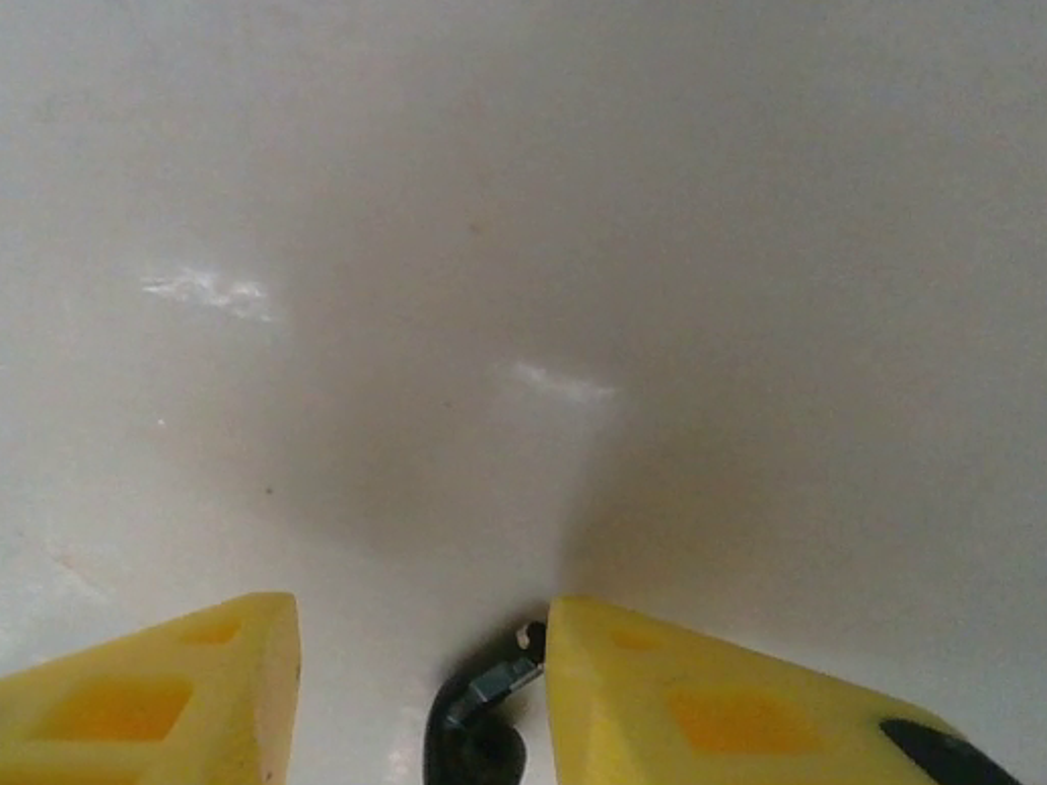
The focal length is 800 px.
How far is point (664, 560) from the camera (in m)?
0.089
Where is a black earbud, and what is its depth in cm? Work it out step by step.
Location: (477, 755)
Edges: (430, 715), (516, 731)
Size in the image = √((516 − 430)² + (731 − 715)²) = 87 px
Real size ≈ 1.2 cm
Distance = focal length × real size / size in the image = 800 × 1.2 / 87 = 11.0 cm
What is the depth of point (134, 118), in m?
0.075
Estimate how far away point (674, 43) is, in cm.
6.1
